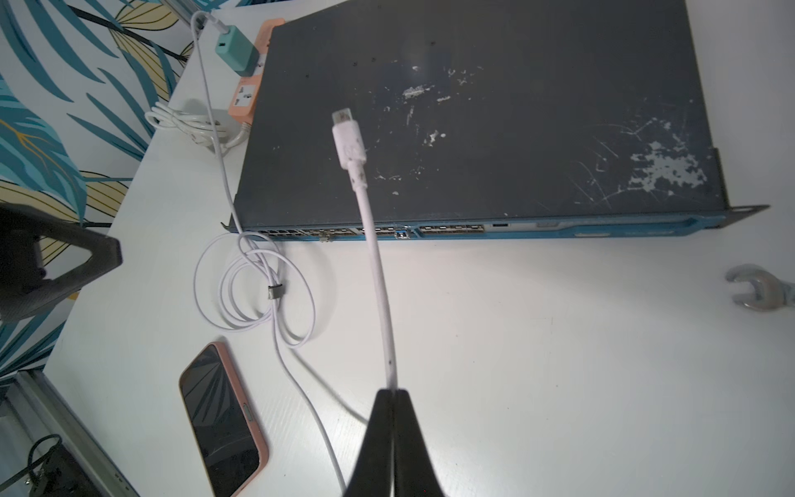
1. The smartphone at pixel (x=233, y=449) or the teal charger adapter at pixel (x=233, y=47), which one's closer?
smartphone
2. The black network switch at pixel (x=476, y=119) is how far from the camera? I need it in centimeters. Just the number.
25.5
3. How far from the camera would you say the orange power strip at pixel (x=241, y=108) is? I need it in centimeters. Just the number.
41.0
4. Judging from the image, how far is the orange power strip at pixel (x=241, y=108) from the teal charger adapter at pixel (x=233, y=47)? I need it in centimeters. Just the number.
7.2
